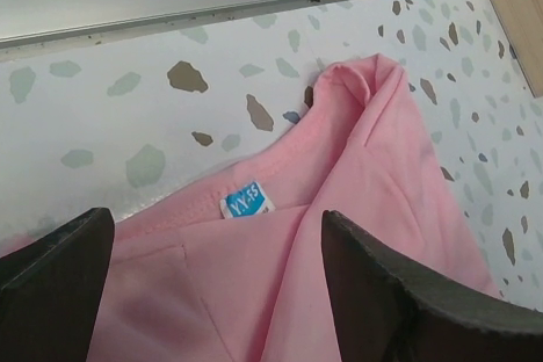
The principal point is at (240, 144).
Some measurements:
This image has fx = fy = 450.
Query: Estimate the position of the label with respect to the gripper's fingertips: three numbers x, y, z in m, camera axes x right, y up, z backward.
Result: (0.012, -0.001, -0.052)
